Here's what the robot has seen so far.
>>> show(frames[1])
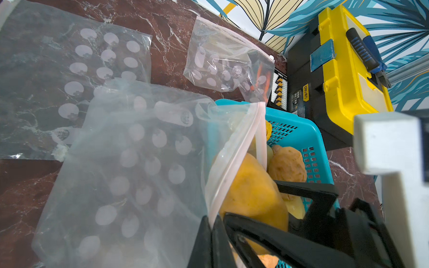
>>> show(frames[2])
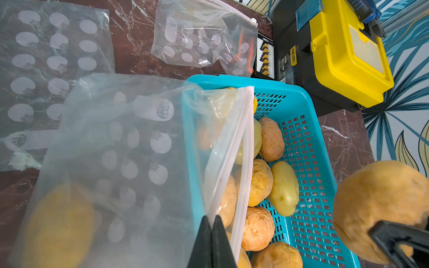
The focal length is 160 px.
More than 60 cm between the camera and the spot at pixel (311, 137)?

no

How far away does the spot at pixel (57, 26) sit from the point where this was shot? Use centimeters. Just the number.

25.8

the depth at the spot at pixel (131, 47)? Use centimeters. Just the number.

30.5

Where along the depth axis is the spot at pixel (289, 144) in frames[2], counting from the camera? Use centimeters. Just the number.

35.6

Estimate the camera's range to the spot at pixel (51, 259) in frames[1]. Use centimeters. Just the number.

19.9

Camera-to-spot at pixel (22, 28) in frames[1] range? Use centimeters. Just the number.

25.3

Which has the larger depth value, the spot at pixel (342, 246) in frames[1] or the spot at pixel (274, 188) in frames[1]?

spot at pixel (274, 188) in frames[1]

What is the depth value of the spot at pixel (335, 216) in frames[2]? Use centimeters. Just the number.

17.4

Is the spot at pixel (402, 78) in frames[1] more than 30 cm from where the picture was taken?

yes

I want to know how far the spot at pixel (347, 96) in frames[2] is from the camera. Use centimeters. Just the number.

33.0

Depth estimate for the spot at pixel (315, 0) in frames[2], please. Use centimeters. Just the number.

34.4

